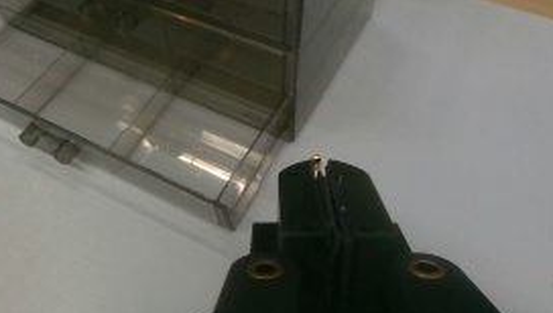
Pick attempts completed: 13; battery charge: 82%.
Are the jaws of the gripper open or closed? The jaws are nearly closed, with a small gold-coloured item between their tips.
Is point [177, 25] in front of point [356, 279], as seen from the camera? no
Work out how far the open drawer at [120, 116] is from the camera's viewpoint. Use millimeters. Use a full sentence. From the viewpoint of this photo, the open drawer at [120, 116] is 276 mm away.
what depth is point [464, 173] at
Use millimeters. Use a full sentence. In this image, the depth of point [464, 173] is roughly 253 mm.
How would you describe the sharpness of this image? Somewhat soft and grainy
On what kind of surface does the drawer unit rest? A plain, pale surface
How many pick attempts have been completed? 13 pick attempts
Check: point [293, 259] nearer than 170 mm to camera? yes
